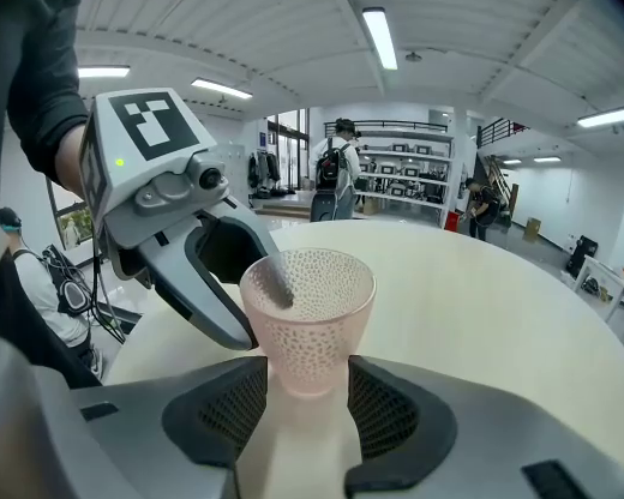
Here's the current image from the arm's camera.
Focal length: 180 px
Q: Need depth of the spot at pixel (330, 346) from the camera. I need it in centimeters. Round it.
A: 10 centimeters
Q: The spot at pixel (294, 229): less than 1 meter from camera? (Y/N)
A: Y
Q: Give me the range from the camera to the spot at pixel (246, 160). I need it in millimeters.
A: 4735 millimeters
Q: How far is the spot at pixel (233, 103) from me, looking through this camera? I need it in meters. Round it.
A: 3.49 meters
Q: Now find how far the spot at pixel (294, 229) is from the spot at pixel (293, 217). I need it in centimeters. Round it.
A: 340 centimeters
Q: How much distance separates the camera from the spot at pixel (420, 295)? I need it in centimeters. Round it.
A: 28 centimeters
